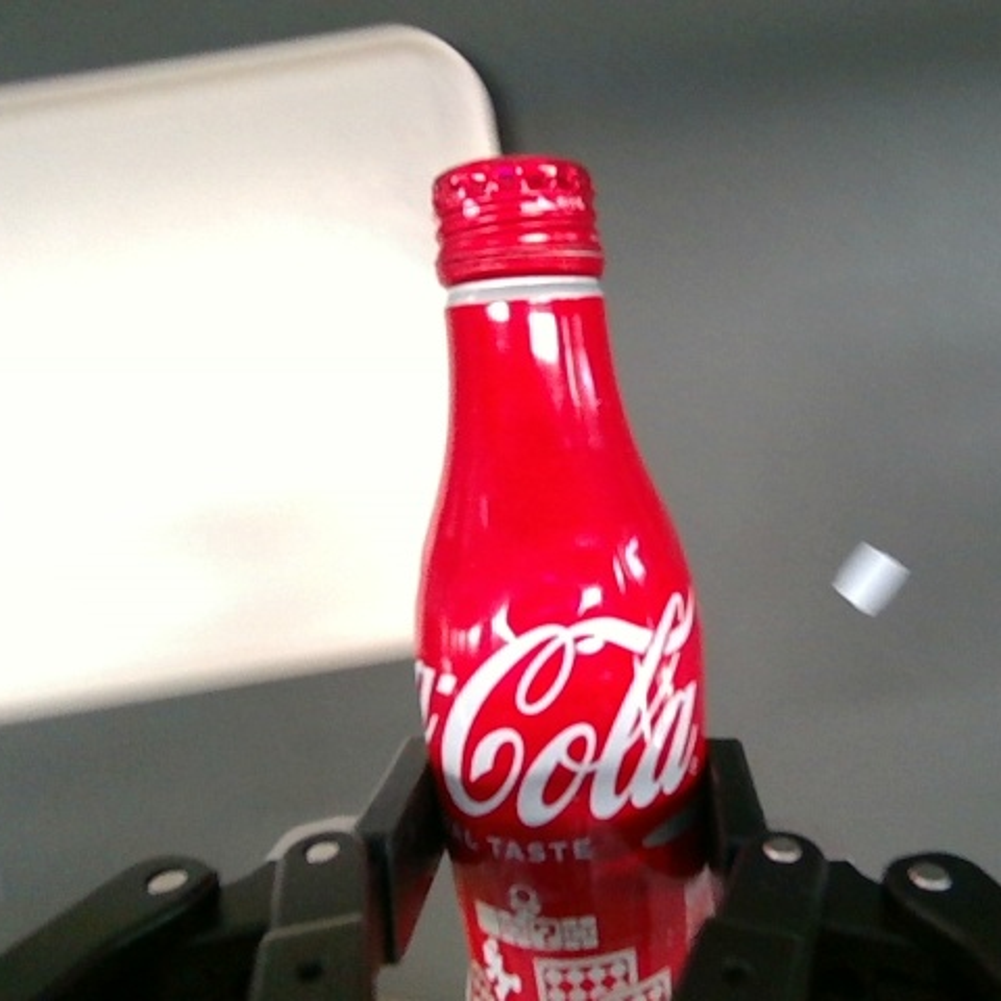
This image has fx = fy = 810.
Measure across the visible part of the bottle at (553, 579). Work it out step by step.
True size ≈ 4.3 cm
Edge pixels: (423, 587), (689, 572)
Apparent size = sqrt((689 - 423)^2 + (587 - 572)^2) = 266 px
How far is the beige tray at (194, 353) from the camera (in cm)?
36.2
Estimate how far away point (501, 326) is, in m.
0.12
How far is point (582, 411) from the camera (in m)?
0.12
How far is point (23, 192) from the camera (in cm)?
33.6
